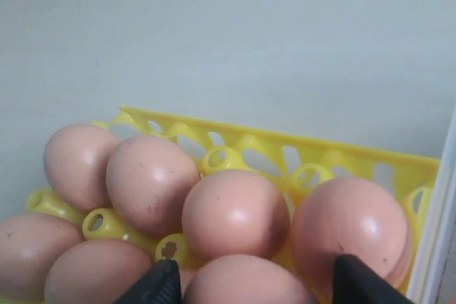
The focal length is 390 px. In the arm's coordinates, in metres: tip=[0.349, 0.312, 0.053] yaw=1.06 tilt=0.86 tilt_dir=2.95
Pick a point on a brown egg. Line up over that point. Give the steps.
Brown egg: pixel (79, 150)
Where the gripper would land: (256, 286)
Error right in the image ≈ -0.096 m
Error up in the image ≈ 0.073 m
Image right, in the arm's axes = (cos(yaw), sin(yaw)) = (cos(1.06), sin(1.06)) = (0.489, 0.872)
Image up, in the arm's axes = (-sin(yaw), cos(yaw)) = (-0.872, 0.489)
Move = error right × image right + error up × image up = -0.096 × (0.489, 0.872) + 0.073 × (-0.872, 0.489) = (-0.111, -0.048) m
Target = tip + move = (0.349, 0.312) + (-0.111, -0.048) = (0.238, 0.264) m
Length of the move = √((-0.111)² + (-0.048)²) = 0.121 m
Lined up before the move (within 0.02 m)? 0.121 ≥ 0.02, so no
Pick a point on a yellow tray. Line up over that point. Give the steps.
Yellow tray: pixel (295, 156)
Where the gripper would land: (256, 286)
Error right in the image ≈ 0.000 m
Error up in the image ≈ 0.079 m
Image right, in the arm's axes = (cos(yaw), sin(yaw)) = (cos(1.06), sin(1.06)) = (0.489, 0.872)
Image up, in the arm's axes = (-sin(yaw), cos(yaw)) = (-0.872, 0.489)
Move = error right × image right + error up × image up = 0.000 × (0.489, 0.872) + 0.079 × (-0.872, 0.489) = (-0.069, 0.039) m
Target = tip + move = (0.349, 0.312) + (-0.069, 0.039) = (0.280, 0.351) m
Length of the move = √((-0.069)² + 0.039²) = 0.079 m
Lined up before the move (within 0.02 m)? 0.079 ≥ 0.02, so no
